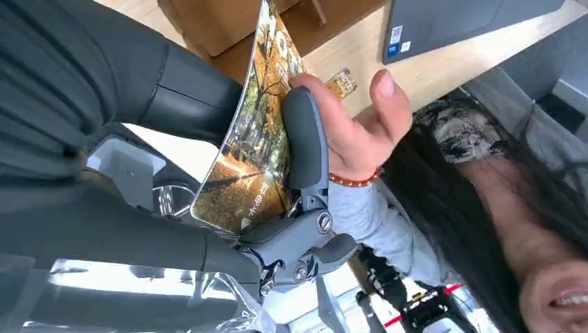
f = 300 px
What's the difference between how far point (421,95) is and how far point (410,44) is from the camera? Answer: ~0.13 meters.
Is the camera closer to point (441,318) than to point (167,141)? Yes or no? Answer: No.
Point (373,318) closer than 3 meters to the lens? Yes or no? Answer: Yes.
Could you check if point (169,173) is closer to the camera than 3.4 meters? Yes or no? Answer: Yes.
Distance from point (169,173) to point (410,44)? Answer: ~1.30 meters.
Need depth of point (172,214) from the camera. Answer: ~1.67 meters.
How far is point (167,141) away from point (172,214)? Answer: ~1.37 meters.
